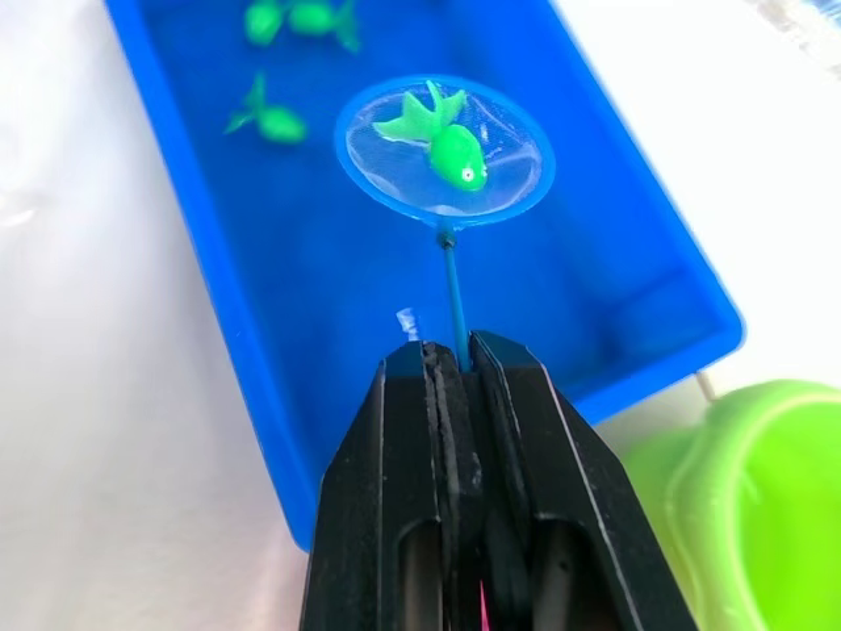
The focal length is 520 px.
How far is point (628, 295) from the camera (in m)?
0.239
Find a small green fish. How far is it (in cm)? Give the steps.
Pixel: (281, 125)
Edge pixels: (245, 104), (303, 140)
Size in the image = √((303 − 245)² + (140 − 104)²) = 68 px
Real size ≈ 3.4 cm
Depth = focal length × real size ÷ size in the image = 520 × 3.4 ÷ 68 = 26.0 cm
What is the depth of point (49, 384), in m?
0.210
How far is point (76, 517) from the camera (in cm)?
19.7
